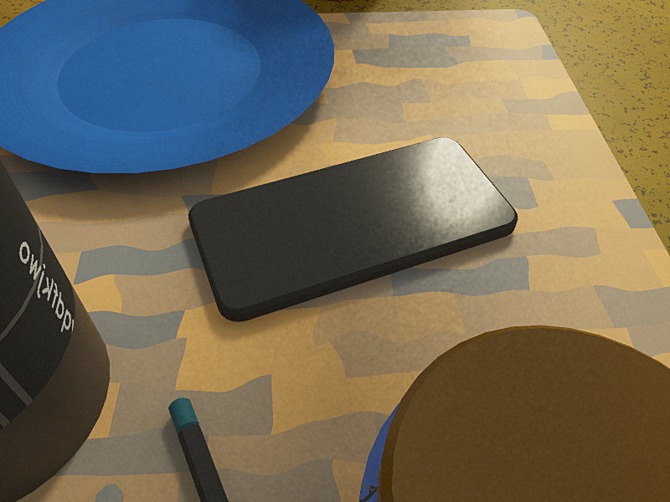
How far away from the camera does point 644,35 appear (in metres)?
0.383

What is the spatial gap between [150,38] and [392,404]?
281 millimetres

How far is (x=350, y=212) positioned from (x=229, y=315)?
0.242 ft

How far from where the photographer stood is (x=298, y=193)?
27.2 centimetres

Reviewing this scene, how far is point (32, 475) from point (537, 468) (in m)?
0.161

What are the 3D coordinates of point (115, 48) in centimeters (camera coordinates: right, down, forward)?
(-13.6, -12.6, 35.9)

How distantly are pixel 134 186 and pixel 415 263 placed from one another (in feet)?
0.470

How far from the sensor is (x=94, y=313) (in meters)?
0.238

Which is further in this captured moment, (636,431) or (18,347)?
(18,347)

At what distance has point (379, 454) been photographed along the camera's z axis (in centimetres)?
12.4

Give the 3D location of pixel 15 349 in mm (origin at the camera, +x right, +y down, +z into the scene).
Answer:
(-87, 27, 157)

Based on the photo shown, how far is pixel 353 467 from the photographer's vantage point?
199mm

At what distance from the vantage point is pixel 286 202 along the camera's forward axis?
0.269 m

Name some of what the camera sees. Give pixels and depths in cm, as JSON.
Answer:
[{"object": "phone", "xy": [344, 226], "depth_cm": 25.9}]

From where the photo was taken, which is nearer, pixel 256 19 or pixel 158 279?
pixel 158 279

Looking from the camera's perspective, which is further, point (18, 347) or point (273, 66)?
point (273, 66)

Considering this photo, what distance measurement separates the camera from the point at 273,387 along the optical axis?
217 mm

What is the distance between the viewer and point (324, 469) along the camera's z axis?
0.650ft
